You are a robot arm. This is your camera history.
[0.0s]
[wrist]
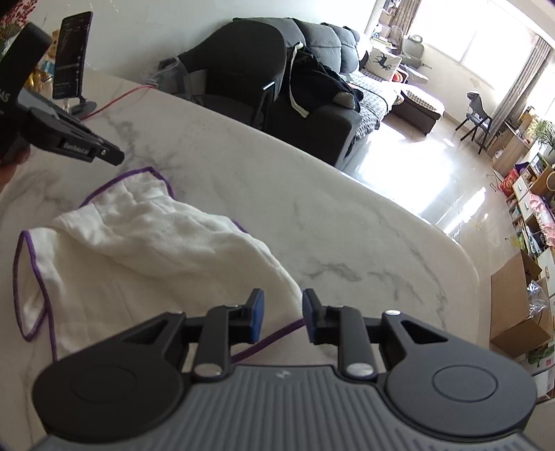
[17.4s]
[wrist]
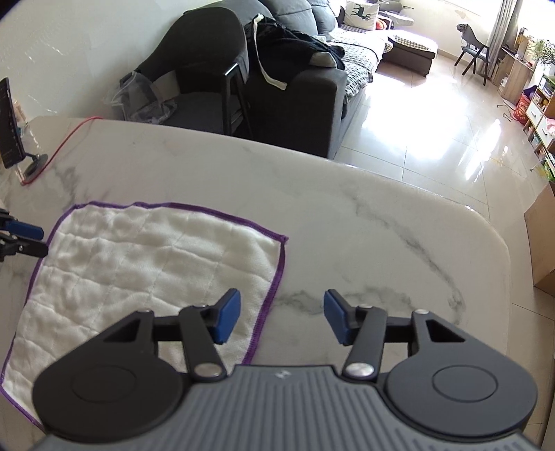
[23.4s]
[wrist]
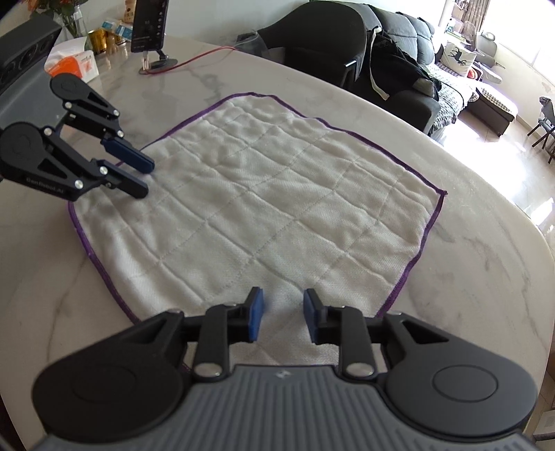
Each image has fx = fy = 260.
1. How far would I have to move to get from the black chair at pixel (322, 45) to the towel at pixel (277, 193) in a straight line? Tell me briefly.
Roughly 103 centimeters.
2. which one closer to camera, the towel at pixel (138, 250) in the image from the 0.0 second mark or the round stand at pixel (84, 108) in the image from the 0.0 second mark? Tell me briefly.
I'd say the towel.
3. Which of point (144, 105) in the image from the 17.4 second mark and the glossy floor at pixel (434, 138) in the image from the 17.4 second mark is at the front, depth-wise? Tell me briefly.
Point (144, 105) in the image from the 17.4 second mark is nearer the lens.
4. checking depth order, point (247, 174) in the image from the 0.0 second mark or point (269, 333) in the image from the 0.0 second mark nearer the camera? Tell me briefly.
Looks like point (269, 333) in the image from the 0.0 second mark.
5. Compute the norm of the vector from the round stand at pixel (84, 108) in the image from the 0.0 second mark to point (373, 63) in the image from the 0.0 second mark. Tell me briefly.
About 293 centimeters apart.
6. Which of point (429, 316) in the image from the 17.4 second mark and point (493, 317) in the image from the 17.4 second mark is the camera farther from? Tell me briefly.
The farther one is point (493, 317) in the image from the 17.4 second mark.
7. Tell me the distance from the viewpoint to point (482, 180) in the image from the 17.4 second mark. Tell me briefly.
Looks like 134 centimeters.
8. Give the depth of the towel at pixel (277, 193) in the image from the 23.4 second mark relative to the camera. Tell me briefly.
About 22 centimeters from the camera.
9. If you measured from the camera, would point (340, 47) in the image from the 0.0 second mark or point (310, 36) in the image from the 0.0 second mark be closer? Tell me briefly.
That would be point (310, 36) in the image from the 0.0 second mark.
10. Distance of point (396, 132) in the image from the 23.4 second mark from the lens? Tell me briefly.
Looks like 31 centimeters.
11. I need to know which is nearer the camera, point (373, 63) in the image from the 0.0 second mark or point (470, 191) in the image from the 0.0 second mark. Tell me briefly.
That's point (470, 191) in the image from the 0.0 second mark.
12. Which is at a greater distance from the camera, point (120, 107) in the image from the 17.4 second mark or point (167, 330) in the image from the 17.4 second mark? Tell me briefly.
Point (120, 107) in the image from the 17.4 second mark, by depth.
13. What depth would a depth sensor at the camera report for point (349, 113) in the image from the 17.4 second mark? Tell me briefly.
Its depth is about 122 centimeters.
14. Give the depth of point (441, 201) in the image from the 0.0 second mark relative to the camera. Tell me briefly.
Maybe 172 centimeters.
